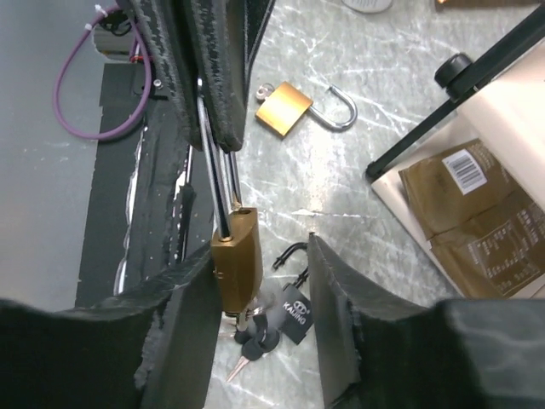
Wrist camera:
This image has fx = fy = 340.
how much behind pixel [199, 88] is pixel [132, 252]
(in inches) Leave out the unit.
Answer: 12.8
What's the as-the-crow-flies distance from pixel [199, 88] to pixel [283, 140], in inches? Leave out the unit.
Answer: 14.7
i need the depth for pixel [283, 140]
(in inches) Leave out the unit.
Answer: 18.0
